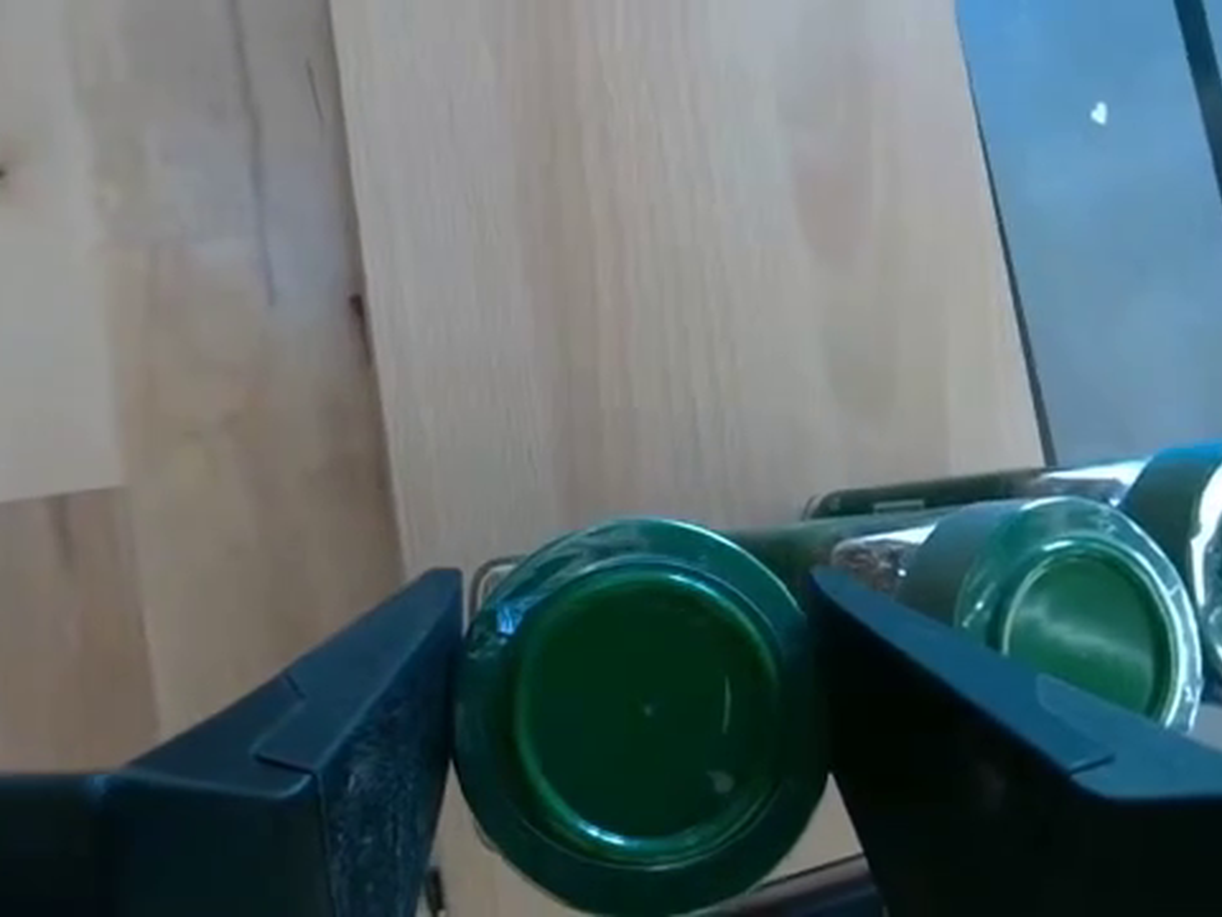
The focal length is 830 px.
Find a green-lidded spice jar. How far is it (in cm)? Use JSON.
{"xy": [642, 714], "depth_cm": 9.0}
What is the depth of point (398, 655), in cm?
7.9
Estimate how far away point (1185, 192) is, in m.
1.496
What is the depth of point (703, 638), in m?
0.091
